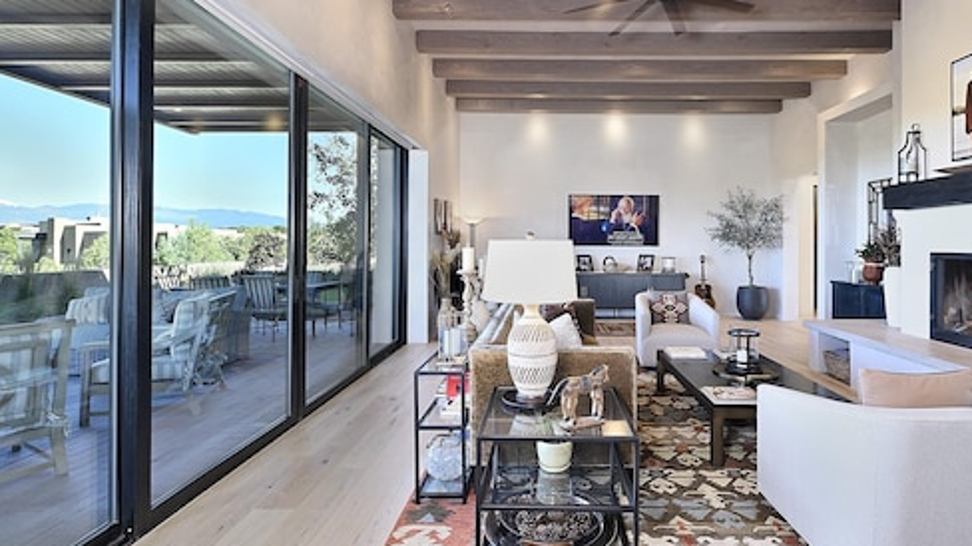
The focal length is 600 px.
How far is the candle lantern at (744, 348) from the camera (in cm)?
407.8
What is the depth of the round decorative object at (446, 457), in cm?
311.5
